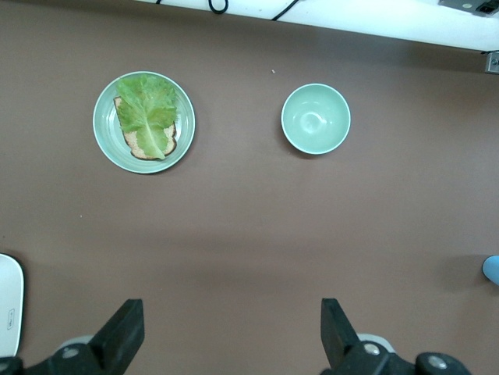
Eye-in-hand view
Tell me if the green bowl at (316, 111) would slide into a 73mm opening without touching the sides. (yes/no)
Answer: No
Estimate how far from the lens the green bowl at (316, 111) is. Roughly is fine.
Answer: 62cm
